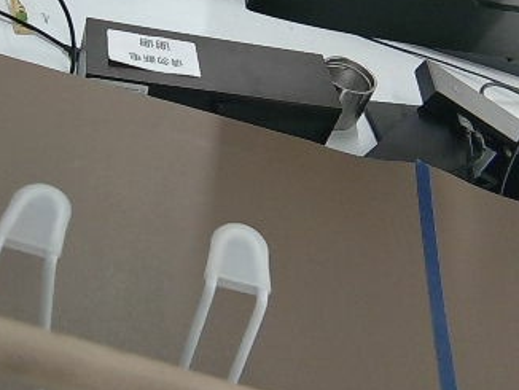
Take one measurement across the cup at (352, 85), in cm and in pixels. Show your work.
Physical size ~ 6.3 cm
Opposite edges: (348, 59), (357, 119)
Size in the image = sqrt((357 - 348)**2 + (119 - 59)**2) = 61 px
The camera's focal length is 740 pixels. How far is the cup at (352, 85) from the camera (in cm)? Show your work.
Depth = focal length * physical size / size in the image = 740 * 6.3 / 61 = 76.4 cm
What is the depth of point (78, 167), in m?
0.461
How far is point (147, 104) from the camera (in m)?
0.523
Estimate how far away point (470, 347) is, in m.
0.434
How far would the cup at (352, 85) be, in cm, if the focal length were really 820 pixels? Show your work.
Depth = focal length * physical size / size in the image = 820 * 6.3 / 61 = 84.7 cm
